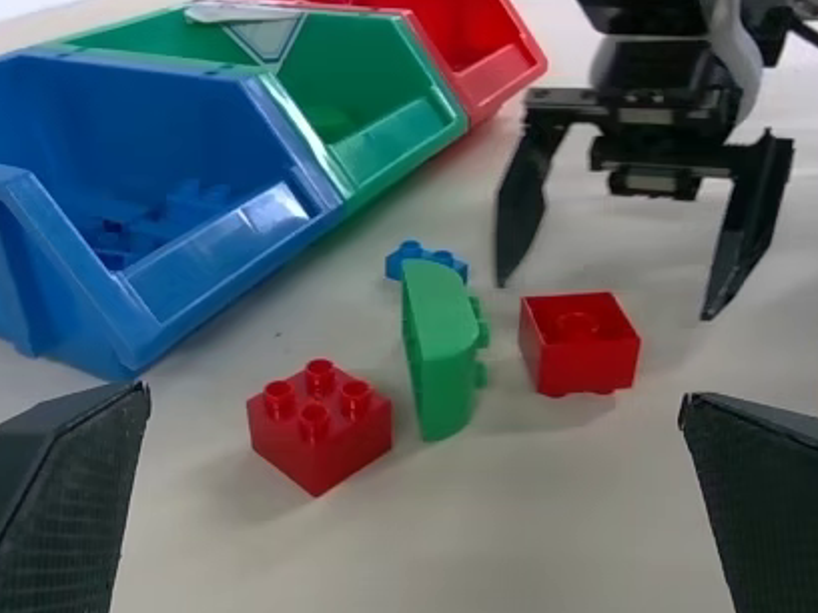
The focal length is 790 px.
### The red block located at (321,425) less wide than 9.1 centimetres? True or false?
True

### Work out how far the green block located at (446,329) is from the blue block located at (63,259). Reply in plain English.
I get 11.9 centimetres.

